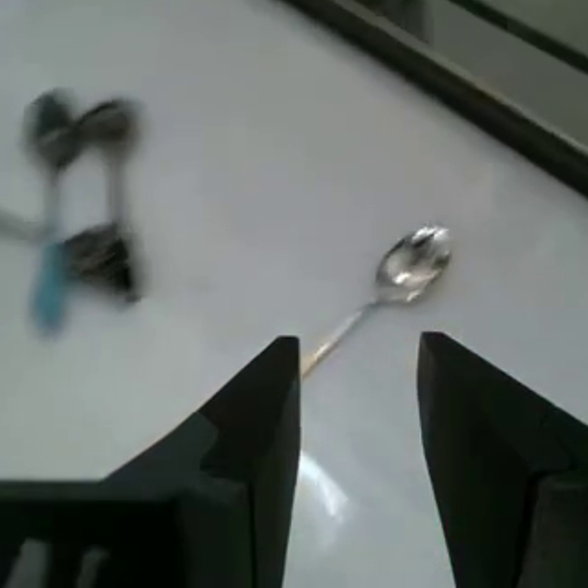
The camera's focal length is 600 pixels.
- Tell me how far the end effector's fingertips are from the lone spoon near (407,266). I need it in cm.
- around 27.0 centimetres
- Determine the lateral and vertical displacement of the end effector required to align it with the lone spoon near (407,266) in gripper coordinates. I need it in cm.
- right: 6.1 centimetres; down: 7.8 centimetres
